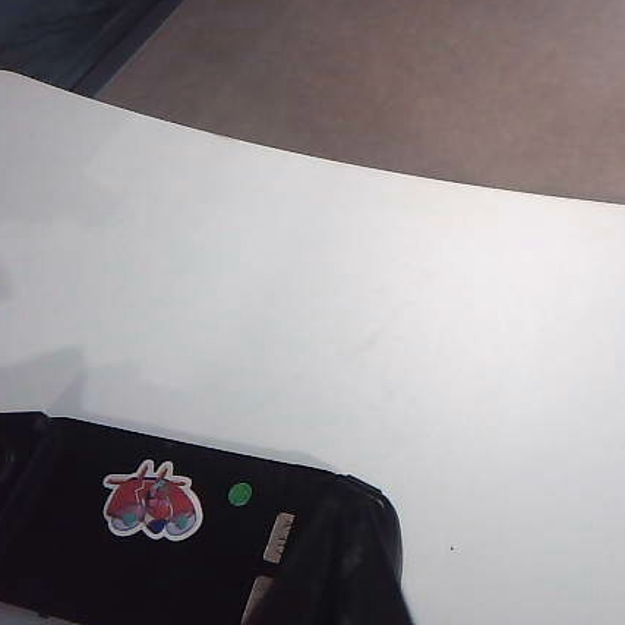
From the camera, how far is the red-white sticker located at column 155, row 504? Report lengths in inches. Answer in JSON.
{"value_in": 11.4}
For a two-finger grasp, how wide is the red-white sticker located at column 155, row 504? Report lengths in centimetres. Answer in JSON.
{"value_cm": 4.0}
